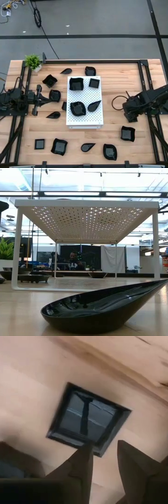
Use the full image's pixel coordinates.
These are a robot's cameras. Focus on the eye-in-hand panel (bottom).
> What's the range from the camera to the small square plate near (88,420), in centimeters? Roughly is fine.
approx. 16 centimeters
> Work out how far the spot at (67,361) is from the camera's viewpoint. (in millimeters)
approx. 132 millimeters
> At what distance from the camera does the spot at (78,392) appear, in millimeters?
approx. 144 millimeters
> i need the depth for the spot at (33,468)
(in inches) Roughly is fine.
approx. 7 inches
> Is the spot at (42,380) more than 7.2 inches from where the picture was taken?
no
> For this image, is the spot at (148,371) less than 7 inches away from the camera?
yes
